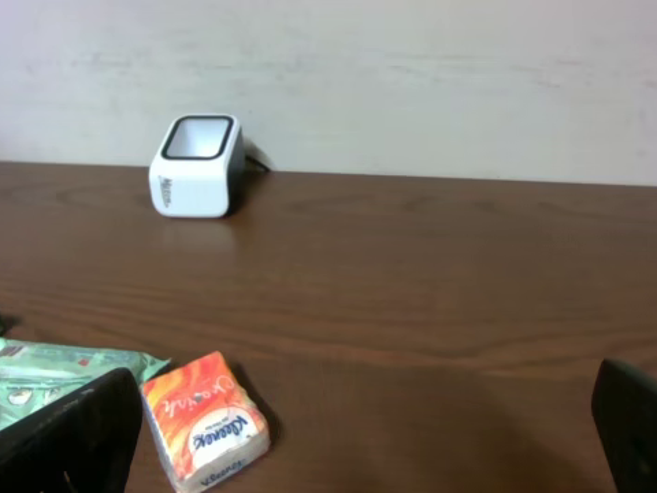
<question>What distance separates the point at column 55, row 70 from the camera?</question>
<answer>In this image, the depth of the point at column 55, row 70 is roughly 61.4 cm.</answer>
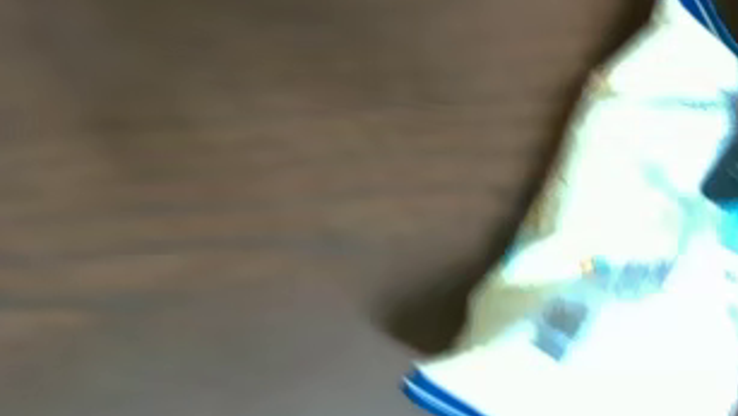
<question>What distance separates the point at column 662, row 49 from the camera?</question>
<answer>In this image, the depth of the point at column 662, row 49 is roughly 33.6 cm.</answer>
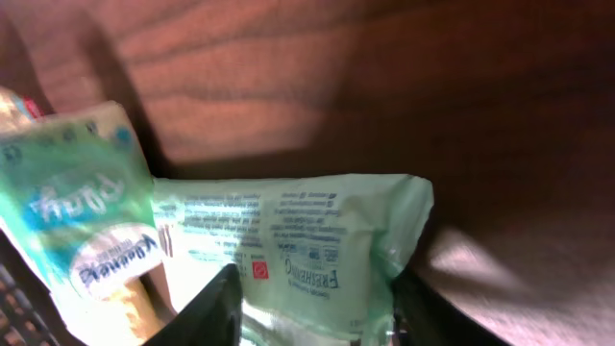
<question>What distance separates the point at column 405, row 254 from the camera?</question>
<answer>In this image, the depth of the point at column 405, row 254 is roughly 8.0 cm.</answer>
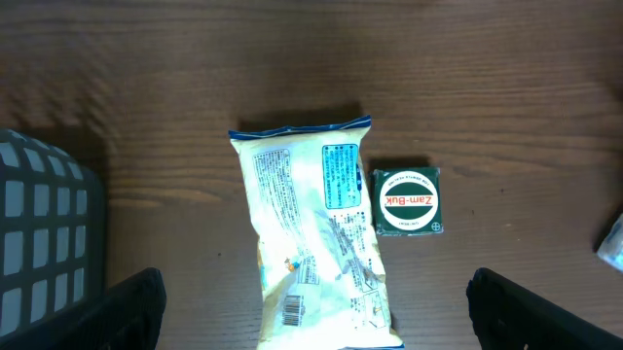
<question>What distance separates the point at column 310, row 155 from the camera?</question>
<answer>In this image, the depth of the point at column 310, row 155 is roughly 28.7 cm.</answer>
